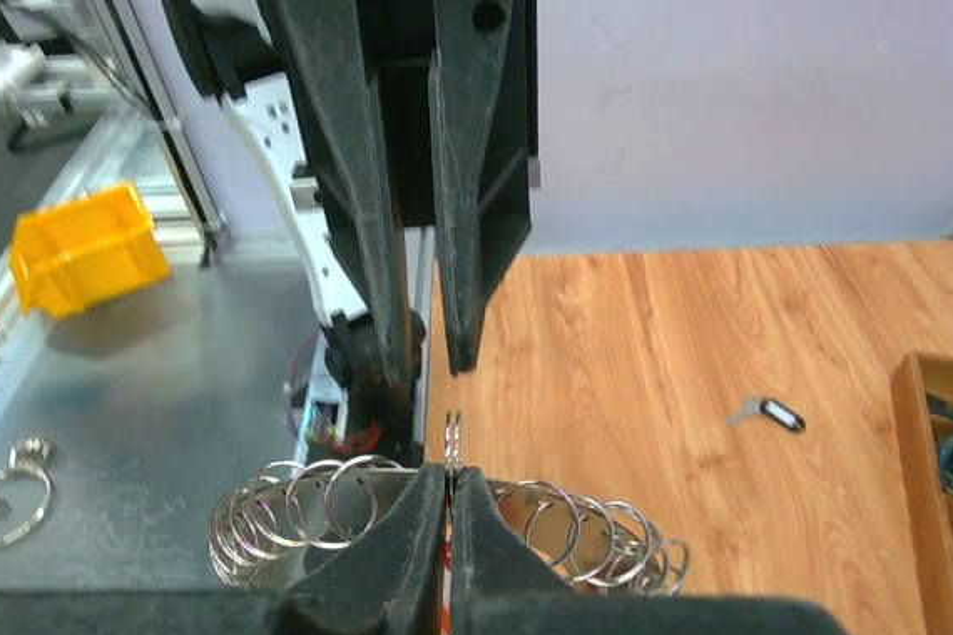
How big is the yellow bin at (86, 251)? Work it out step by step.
Real span ≈ 17.7 cm
Opposite edges: (13, 275), (153, 231)
Span in the image = √((153 - 13)² + (275 - 231)²) = 147 px
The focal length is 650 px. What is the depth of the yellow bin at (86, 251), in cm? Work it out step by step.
Depth = focal length × real span / span in the image = 650 × 17.7 / 147 = 78.3 cm
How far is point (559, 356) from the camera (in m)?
0.729
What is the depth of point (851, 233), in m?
0.890
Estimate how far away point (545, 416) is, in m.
0.677
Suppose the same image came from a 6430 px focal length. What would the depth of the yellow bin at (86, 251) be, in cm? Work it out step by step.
Depth = focal length × real span / span in the image = 6430 × 17.7 / 147 = 774.2 cm
